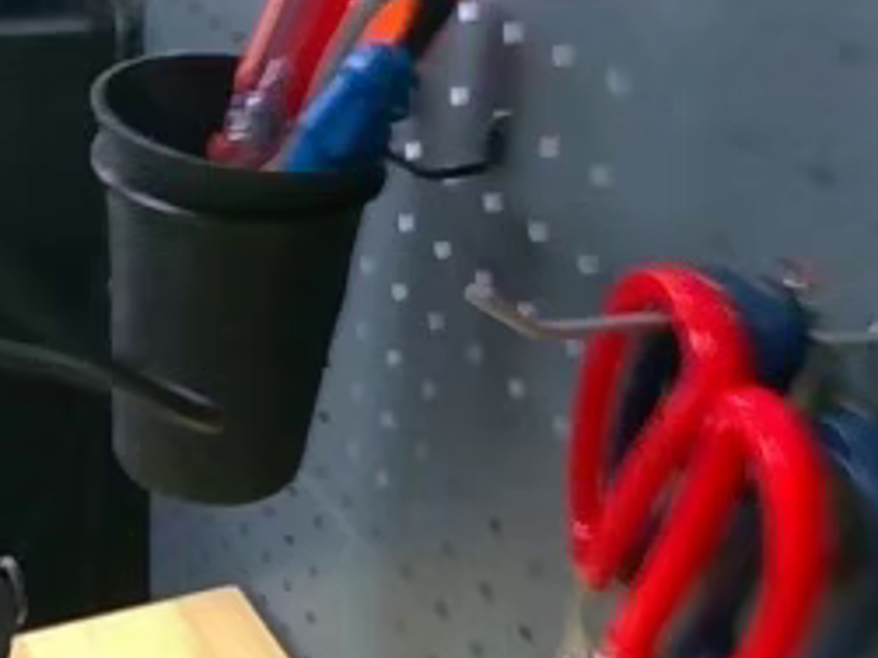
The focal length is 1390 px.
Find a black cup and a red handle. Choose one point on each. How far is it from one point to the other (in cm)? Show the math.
Black cup: pixel (232, 260), depth: about 36.5 cm
Red handle: pixel (753, 442), depth: about 24.4 cm
Offset across the image: about 11.6 cm
Depth offset = 36.5 - 24.4 = 12.1 cm
Distance = sqrt(offset across the image^2 + depth offset^2) = sqrt(11.6^2 + 12.1^2) = 16.8 cm
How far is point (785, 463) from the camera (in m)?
0.24
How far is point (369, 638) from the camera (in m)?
0.54
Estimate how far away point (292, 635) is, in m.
0.61
